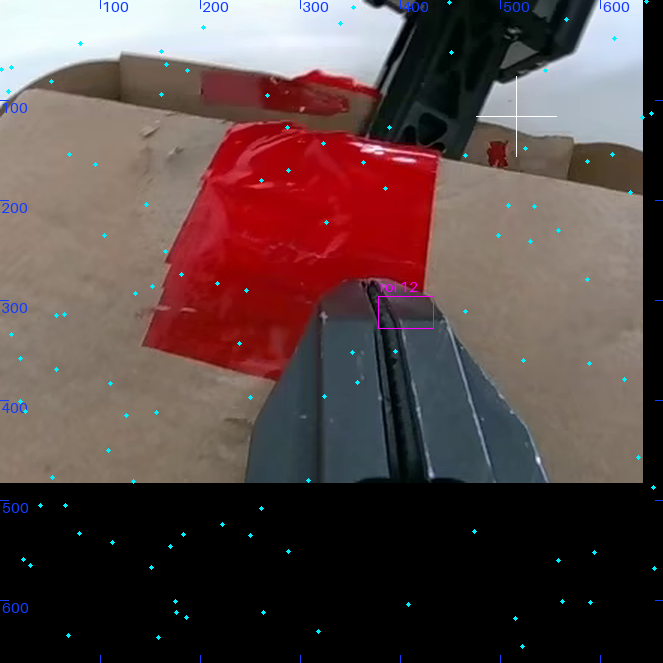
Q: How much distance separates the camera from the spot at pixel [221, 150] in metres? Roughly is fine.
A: ~0.13 m.
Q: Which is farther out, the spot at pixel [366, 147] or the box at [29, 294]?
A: The spot at pixel [366, 147].
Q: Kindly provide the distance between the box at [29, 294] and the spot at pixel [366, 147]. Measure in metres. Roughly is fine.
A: ~0.08 m.
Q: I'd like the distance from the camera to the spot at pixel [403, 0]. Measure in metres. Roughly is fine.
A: ~0.16 m.
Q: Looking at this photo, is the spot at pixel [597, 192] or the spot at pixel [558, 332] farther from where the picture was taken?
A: The spot at pixel [597, 192].
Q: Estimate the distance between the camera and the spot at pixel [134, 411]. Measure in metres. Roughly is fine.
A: ~0.09 m.
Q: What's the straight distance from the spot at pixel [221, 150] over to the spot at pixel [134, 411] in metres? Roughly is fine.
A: ~0.06 m.
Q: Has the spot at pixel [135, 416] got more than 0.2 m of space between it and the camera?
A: Nope.
